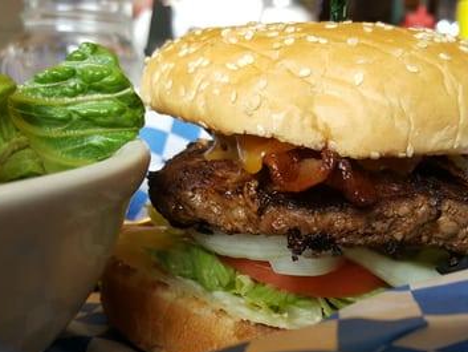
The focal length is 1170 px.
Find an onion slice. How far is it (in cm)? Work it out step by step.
Pixel: (268, 253)
Opposite edges: (191, 234), (336, 268)
Span in pixels = √((336 - 191)² + (268 - 234)²) = 149 px
Actual span ≈ 4.4 cm
Distance = focal length × actual span / span in pixels = 1170 × 4.4 / 149 = 34.6 cm
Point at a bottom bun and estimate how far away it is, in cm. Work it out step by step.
Pixel: (169, 315)
Opposite edges: (101, 288), (279, 330)
Span in pixels = √((279 - 101)² + (330 - 288)²) = 183 px
Actual span ≈ 5.4 cm
Distance = focal length × actual span / span in pixels = 1170 × 5.4 / 183 = 34.5 cm
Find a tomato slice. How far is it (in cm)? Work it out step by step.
Pixel: (312, 284)
Opposite edges: (220, 258), (385, 286)
Span in pixels = √((385 - 220)² + (286 - 258)²) = 167 px
Actual span ≈ 5.0 cm
Distance = focal length × actual span / span in pixels = 1170 × 5.0 / 167 = 35.0 cm
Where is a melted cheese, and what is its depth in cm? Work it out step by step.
Pixel: (245, 150)
Opposite edges: (206, 153), (294, 146)
Span in pixels = √((294 - 206)² + (153 - 146)²) = 88 px
Actual span ≈ 2.6 cm
Distance = focal length × actual span / span in pixels = 1170 × 2.6 / 88 = 34.6 cm
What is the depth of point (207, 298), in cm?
34.9
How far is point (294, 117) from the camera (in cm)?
32.5
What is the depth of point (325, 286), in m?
0.35
